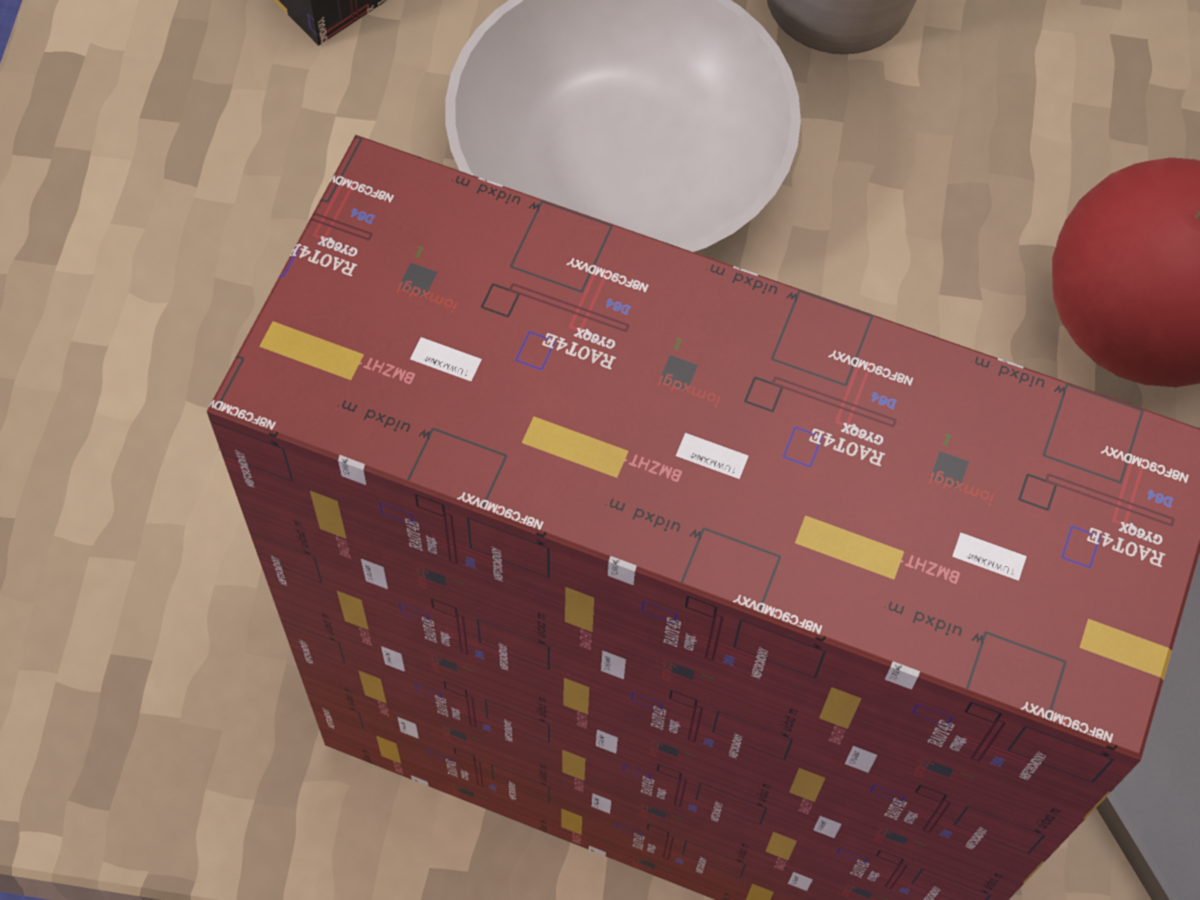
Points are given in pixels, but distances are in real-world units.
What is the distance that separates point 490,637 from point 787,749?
65 mm

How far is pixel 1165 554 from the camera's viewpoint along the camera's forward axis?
347 mm

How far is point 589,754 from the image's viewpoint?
45.2 centimetres

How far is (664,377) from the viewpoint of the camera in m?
0.360

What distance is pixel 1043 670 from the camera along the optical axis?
33.7 centimetres

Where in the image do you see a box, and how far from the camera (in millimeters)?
[696,549], 345 millimeters

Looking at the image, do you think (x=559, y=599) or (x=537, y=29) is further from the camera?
(x=537, y=29)

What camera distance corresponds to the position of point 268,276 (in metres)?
0.606

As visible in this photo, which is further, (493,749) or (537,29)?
(537,29)

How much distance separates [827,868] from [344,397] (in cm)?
17.9

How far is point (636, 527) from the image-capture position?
347mm

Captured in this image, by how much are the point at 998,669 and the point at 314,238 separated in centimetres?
14.8

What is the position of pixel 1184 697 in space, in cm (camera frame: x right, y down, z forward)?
(16.3, 6.9, 55.1)

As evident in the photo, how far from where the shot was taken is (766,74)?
615 millimetres

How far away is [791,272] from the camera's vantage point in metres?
0.611

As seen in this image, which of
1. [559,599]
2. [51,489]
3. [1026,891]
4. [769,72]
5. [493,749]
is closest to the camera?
[559,599]

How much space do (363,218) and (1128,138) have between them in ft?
1.127

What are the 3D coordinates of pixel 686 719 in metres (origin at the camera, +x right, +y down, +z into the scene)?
(0.018, 0.055, 0.404)
